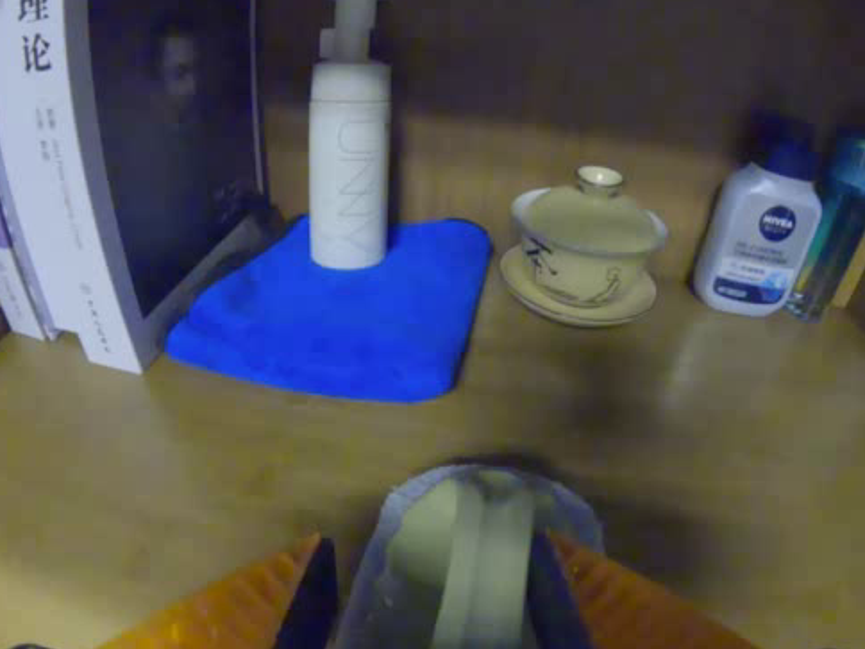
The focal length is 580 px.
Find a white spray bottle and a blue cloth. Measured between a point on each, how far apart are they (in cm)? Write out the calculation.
White spray bottle: pixel (344, 79), depth ≈ 26.2 cm
Blue cloth: pixel (352, 333), depth ≈ 24.8 cm
Difference in the image plane ≈ 14.5 cm
Depth difference = 26.2 − 24.8 = 1.4 cm
Distance = √(difference in the image plane² + depth difference²) = √(14.5² + 1.4²) = 14.6 cm
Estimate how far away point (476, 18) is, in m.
0.273
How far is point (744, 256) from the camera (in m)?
0.303
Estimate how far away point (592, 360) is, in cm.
28.0
